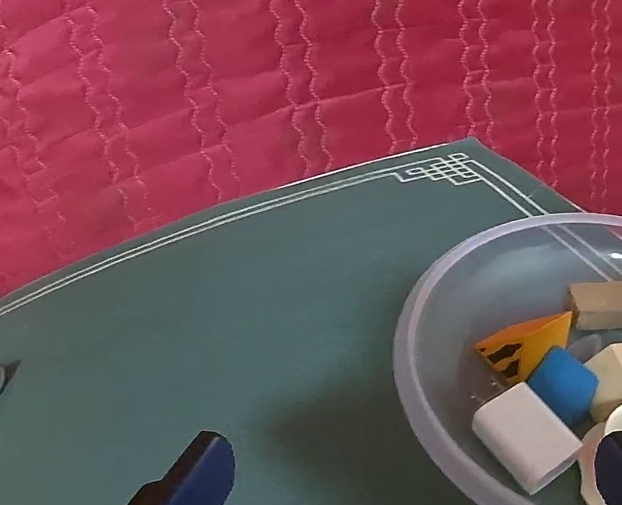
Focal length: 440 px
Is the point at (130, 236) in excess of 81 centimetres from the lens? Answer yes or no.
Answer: no
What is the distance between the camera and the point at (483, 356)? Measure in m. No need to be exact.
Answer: Maybe 0.21 metres.
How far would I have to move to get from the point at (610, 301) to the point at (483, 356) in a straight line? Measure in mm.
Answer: ~83 millimetres
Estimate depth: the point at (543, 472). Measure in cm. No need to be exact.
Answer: It's about 14 centimetres away.
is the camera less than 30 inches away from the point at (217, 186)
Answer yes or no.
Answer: yes
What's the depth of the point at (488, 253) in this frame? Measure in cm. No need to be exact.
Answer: Maybe 25 centimetres.
